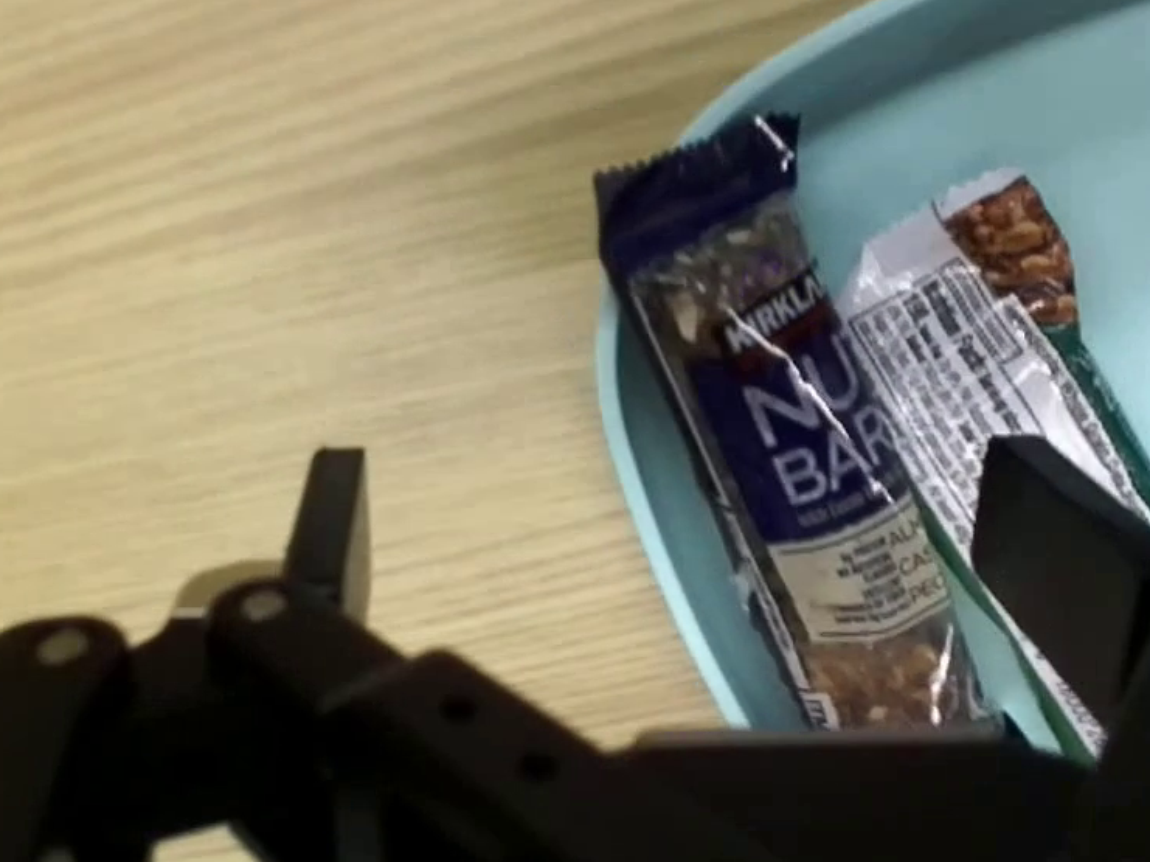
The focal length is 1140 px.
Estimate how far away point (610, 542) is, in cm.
25.7
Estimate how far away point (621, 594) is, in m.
0.260
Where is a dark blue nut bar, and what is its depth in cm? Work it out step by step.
Location: (798, 434)
Endpoints: (700, 476), (885, 413)
Apparent span = √((885 − 700)² + (476 − 413)²) = 195 px
True span ≈ 3.6 cm
Distance from the camera = focal length × true span / apparent span = 1140 × 3.6 / 195 = 21.0 cm
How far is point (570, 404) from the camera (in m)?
0.250
